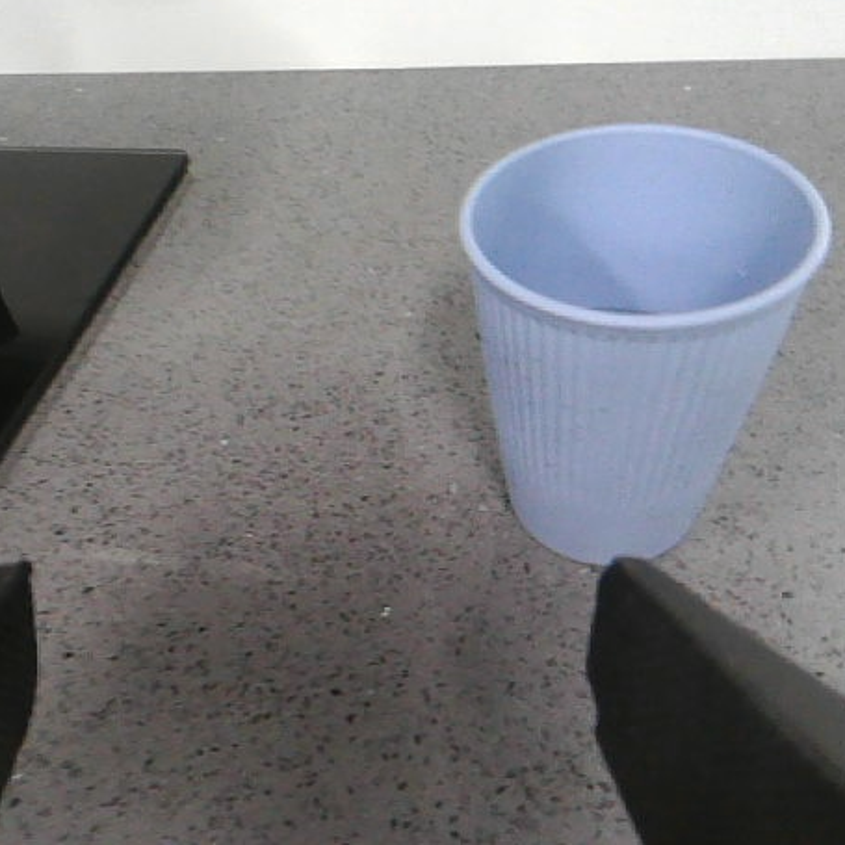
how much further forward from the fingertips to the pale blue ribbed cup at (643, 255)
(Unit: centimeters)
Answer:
approximately 15.8 centimeters
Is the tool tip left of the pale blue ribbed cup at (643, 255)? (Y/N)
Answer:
Y
